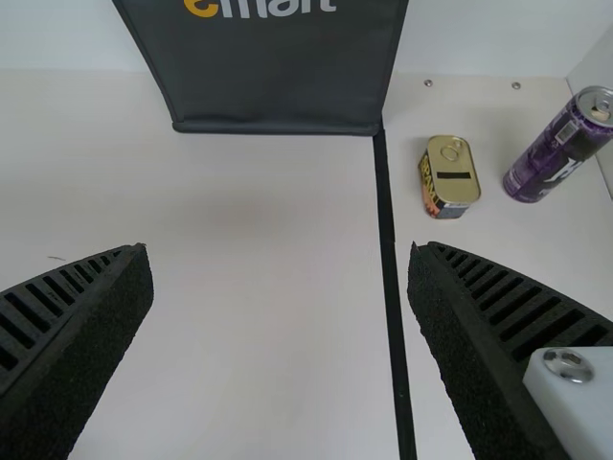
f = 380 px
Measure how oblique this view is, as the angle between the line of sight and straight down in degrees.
25°
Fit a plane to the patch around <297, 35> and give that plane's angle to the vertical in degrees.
3°
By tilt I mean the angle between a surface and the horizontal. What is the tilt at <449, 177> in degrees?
3°
